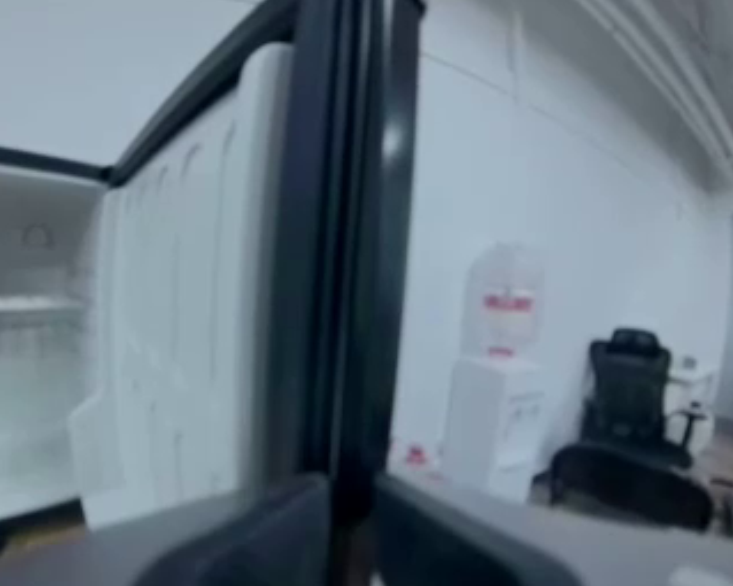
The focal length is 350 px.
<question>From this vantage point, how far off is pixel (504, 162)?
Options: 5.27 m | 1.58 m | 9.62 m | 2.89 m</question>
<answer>1.58 m</answer>
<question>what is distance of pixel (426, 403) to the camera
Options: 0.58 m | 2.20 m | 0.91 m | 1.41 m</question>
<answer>1.41 m</answer>
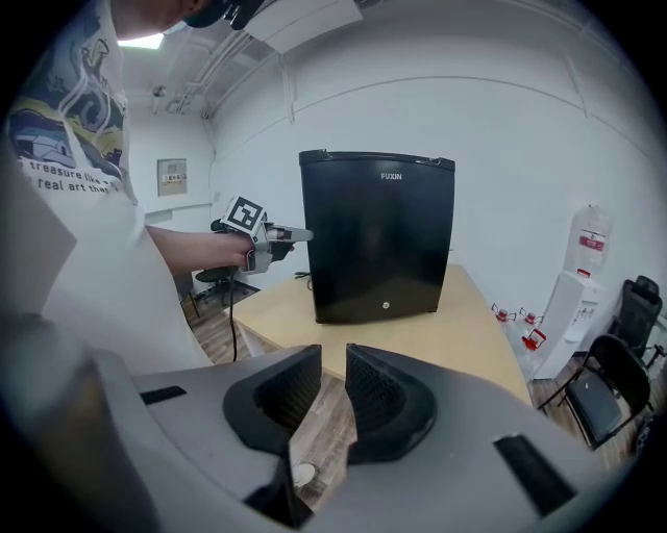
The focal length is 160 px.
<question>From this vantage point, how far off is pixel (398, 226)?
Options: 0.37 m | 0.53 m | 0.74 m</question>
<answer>0.37 m</answer>
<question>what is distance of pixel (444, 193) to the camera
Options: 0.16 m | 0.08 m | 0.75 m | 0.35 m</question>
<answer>0.35 m</answer>
